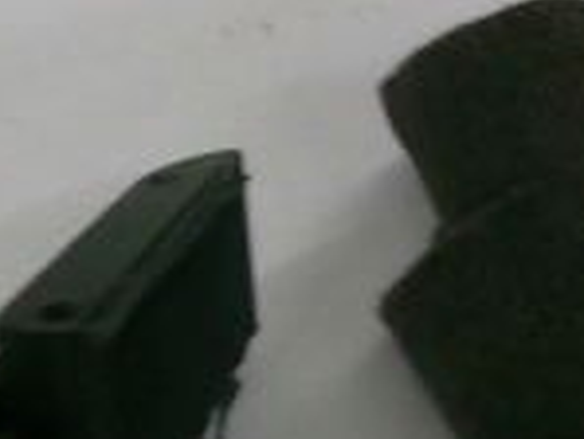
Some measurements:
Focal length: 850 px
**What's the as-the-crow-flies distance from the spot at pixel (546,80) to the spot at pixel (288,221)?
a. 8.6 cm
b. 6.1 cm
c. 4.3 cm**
c

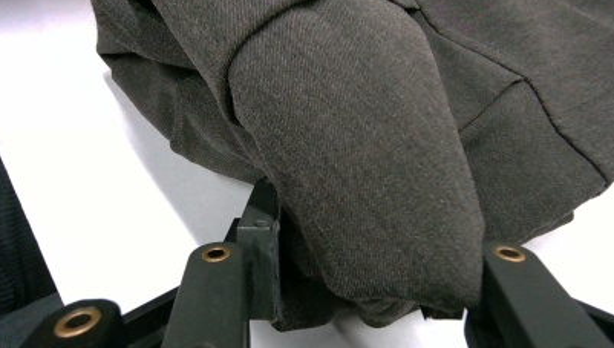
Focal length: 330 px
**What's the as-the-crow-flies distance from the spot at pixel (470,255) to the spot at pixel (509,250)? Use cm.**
1.3 cm.

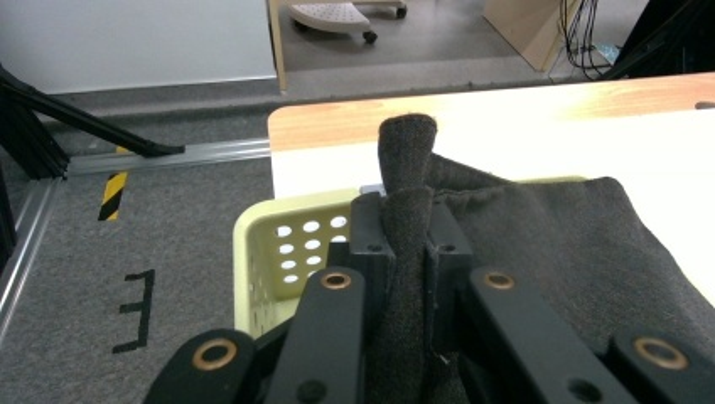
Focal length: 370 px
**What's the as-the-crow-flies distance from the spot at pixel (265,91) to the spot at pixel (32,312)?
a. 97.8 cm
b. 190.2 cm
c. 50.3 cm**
a

